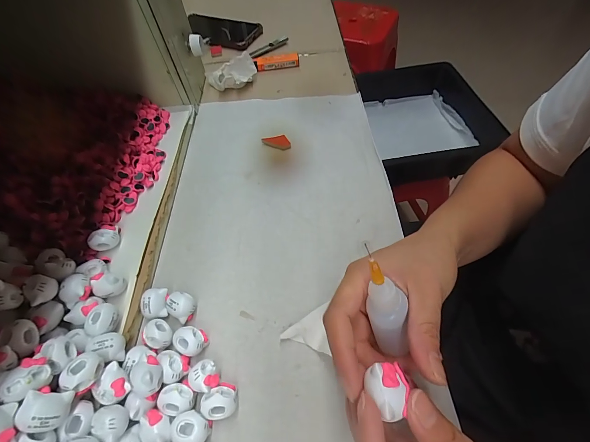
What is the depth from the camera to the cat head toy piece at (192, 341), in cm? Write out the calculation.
Edges: (172, 341), (208, 341)
Physical span parallel to the image plane ≈ 3.0 cm
Span in the image = 208 - 172 = 36 px
Focal length ≈ 290 px
Depth = focal length · physical span / span in the image = 290 · 3.0 / 36 = 24.2 cm
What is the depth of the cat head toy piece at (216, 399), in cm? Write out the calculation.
Edges: (222, 381), (222, 419)
Physical span parallel to the image plane ≈ 2.8 cm
Span in the image = 419 - 381 = 38 px
Depth = focal length · physical span / span in the image = 290 · 2.8 / 38 = 21.4 cm
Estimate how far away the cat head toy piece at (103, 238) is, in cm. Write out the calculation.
Edges: (87, 238), (120, 238)
Physical span parallel to the image plane ≈ 3.2 cm
Span in the image = 120 - 87 = 33 px
Depth = focal length · physical span / span in the image = 290 · 3.2 / 33 = 28.1 cm
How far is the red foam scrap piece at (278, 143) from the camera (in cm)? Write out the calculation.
Edges: (263, 143), (288, 139)
Physical span parallel to the image plane ≈ 3.2 cm
Span in the image = √((288 - 263)² + (143 - 139)²) = 25 px
Depth = focal length · physical span / span in the image = 290 · 3.2 / 25 = 37.1 cm
